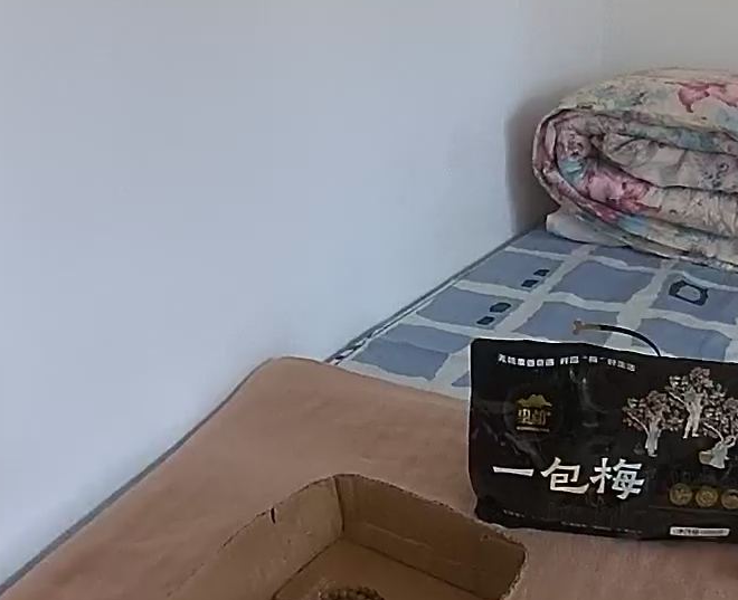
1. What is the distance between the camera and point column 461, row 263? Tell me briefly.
The distance from the camera to point column 461, row 263 is 110.2 cm.
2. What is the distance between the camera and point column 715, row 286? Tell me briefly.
The distance from the camera to point column 715, row 286 is 96.9 cm.
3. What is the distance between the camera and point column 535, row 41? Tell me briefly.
The distance from the camera to point column 535, row 41 is 119.8 cm.
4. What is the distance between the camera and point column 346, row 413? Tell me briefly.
The distance from the camera to point column 346, row 413 is 66.8 cm.
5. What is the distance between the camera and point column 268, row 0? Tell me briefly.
The distance from the camera to point column 268, row 0 is 67.4 cm.
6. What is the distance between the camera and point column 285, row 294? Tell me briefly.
The distance from the camera to point column 285, row 294 is 77.5 cm.
